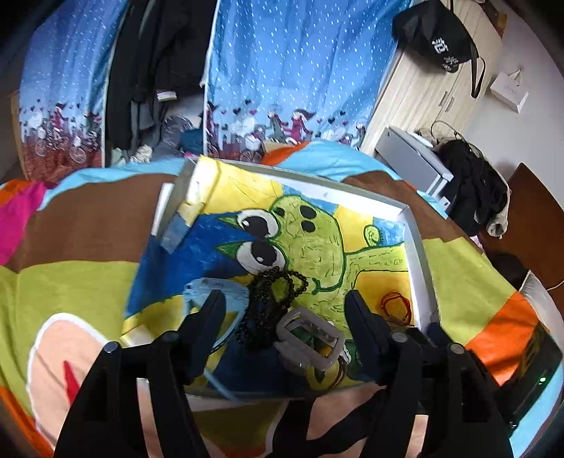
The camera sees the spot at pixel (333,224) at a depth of 0.289 metres.
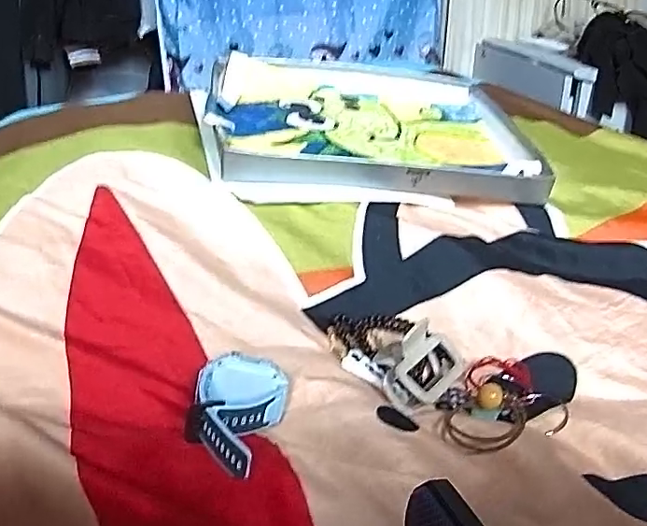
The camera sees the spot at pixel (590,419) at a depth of 0.386 metres.
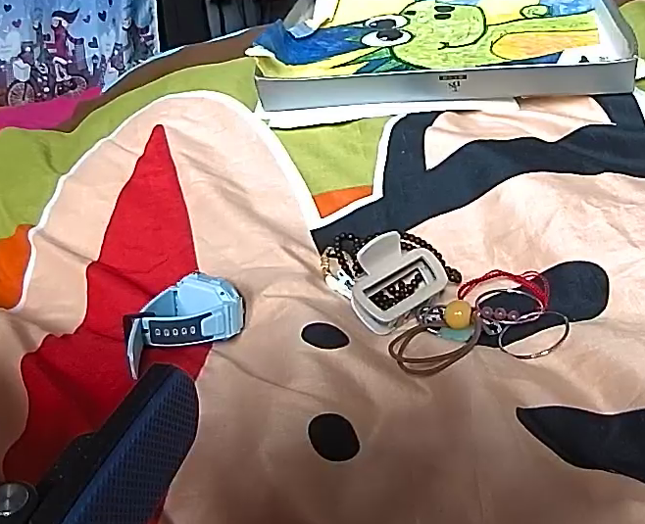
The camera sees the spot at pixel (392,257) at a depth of 0.405 metres.
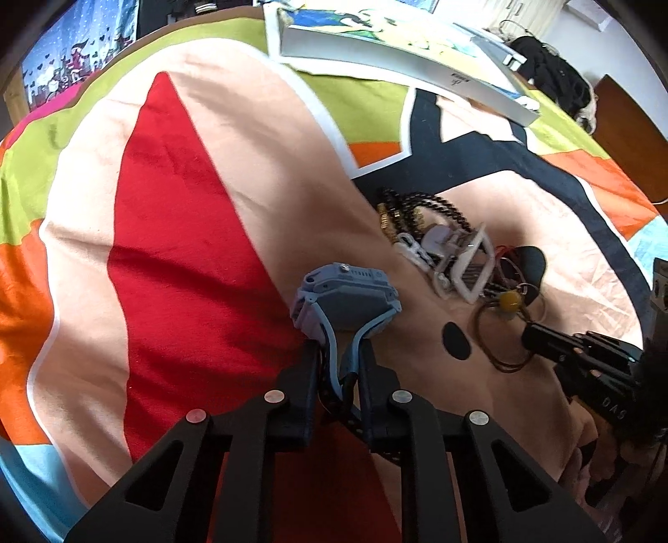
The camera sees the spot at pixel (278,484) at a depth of 0.089 metres.
